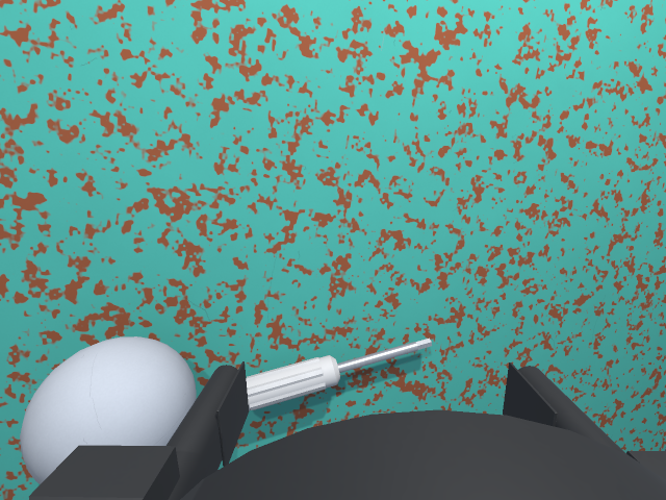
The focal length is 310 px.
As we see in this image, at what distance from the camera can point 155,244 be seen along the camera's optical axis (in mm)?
170

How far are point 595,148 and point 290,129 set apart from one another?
209 millimetres

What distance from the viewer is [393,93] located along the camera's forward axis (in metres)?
0.181

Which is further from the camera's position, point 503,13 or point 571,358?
point 571,358

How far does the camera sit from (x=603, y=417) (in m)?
0.256

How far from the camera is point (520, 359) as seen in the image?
23.0 cm

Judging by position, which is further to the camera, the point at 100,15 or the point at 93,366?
the point at 100,15

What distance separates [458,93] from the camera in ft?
0.618

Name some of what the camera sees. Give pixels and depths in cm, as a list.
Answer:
- ball [106,401]: 12.1 cm
- screwdriver [312,375]: 18.0 cm

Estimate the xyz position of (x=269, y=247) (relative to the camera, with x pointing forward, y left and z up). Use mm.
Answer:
(182, 38, 2)

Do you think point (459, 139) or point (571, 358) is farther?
point (571, 358)

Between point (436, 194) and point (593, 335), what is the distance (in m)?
0.176

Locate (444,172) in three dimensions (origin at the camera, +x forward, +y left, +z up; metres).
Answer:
(0.195, -0.071, 0.049)

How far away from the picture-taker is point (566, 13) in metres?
0.193

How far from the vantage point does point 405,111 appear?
184 millimetres

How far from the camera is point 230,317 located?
0.184 m

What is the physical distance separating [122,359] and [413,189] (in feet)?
0.576

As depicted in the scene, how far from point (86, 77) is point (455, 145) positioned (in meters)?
0.203
